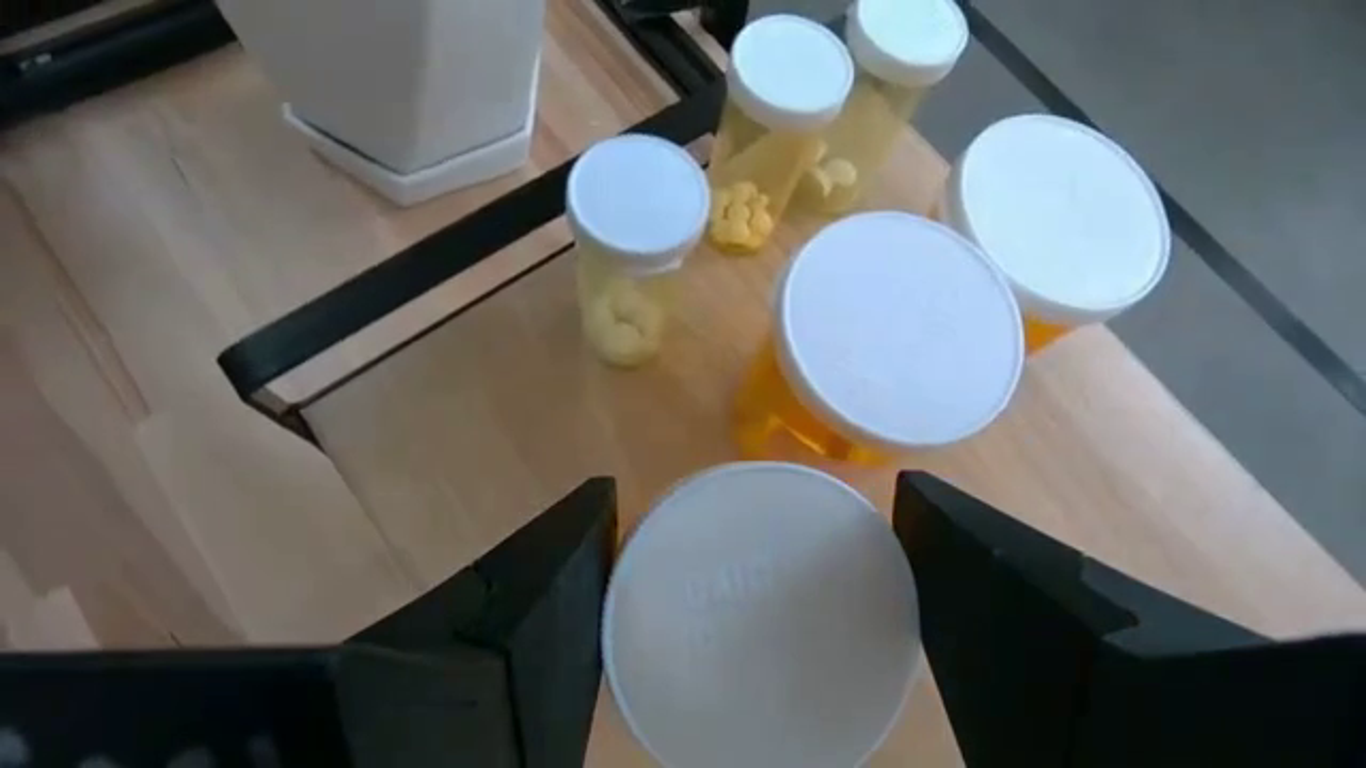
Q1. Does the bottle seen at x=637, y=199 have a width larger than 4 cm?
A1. no

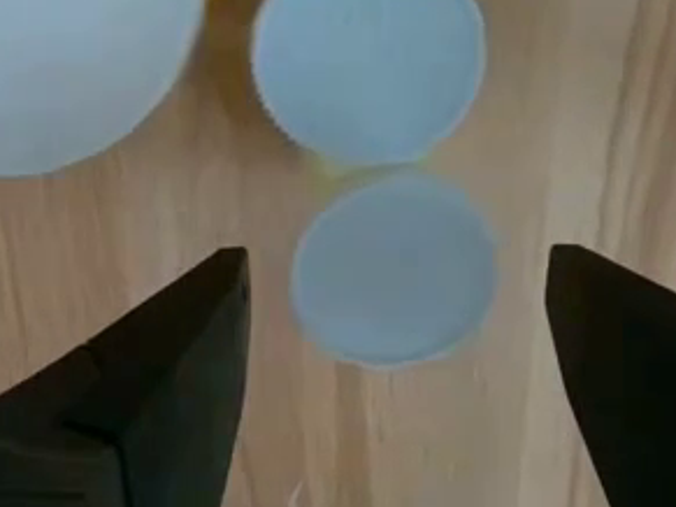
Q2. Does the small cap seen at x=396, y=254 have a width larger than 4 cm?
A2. no

